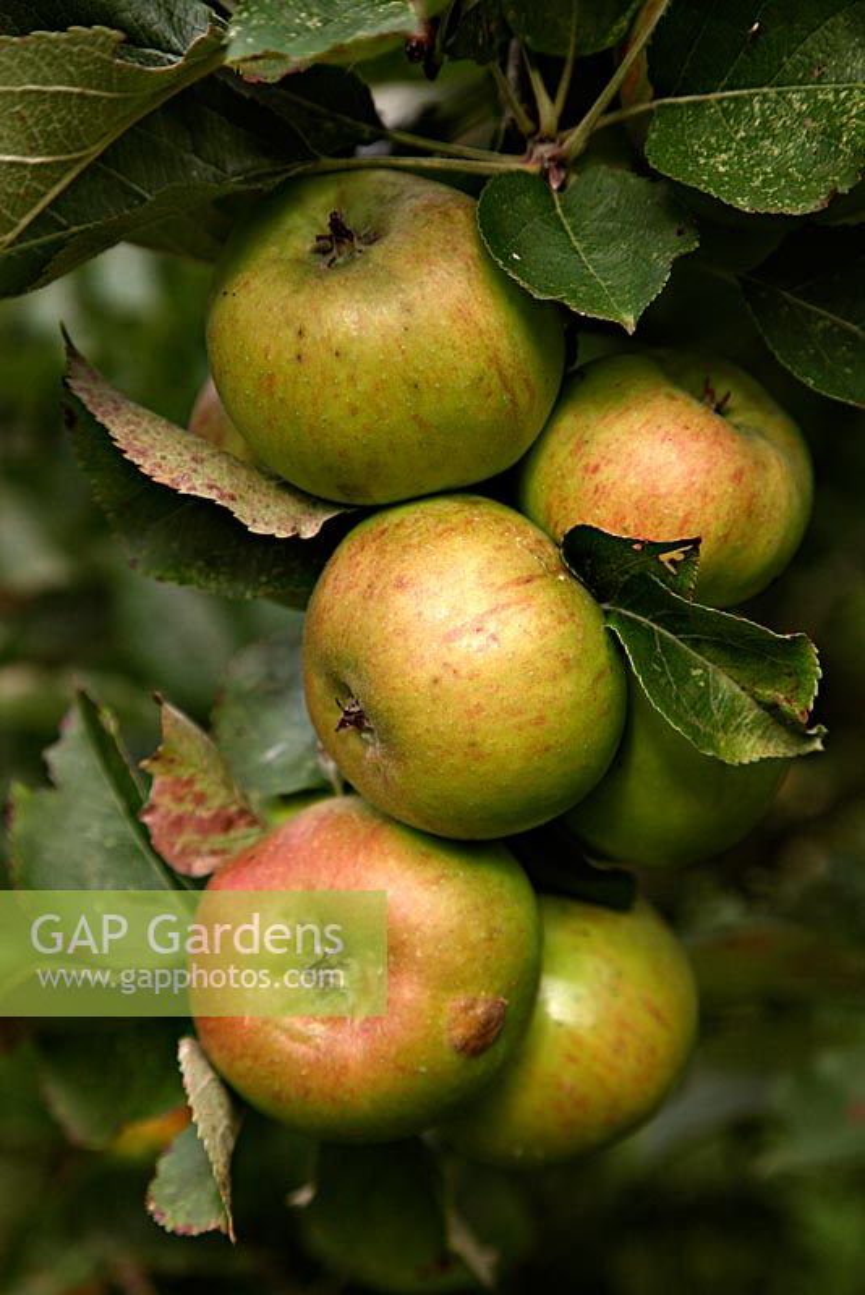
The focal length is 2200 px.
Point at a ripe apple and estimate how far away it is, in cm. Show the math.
Pixel: (379, 339)
Edge pixels: (227, 245), (532, 439)
Size in pixels = √((532 - 227)² + (439 - 245)²) = 361 px
True size ≈ 7.3 cm
Depth = focal length · true size / size in pixels = 2200 · 7.3 / 361 = 44.5 cm
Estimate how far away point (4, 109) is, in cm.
41.5
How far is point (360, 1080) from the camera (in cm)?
45.3
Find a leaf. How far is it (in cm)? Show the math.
Pixel: (198, 463)
Edge pixels: (65, 382), (318, 531)
Size in pixels = √((318 - 65)² + (531 - 382)²) = 294 px
True size ≈ 6.2 cm
Depth = focal length · true size / size in pixels = 2200 · 6.2 / 294 = 46.4 cm
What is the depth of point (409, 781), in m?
0.445
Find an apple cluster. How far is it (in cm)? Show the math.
Pixel: (483, 662)
Edge pixels: (443, 185), (515, 1164)
Size in pixels = √((515 - 443)² + (1164 - 185)²) = 982 px
True size ≈ 20.3 cm
Depth = focal length · true size / size in pixels = 2200 · 20.3 / 982 = 45.5 cm
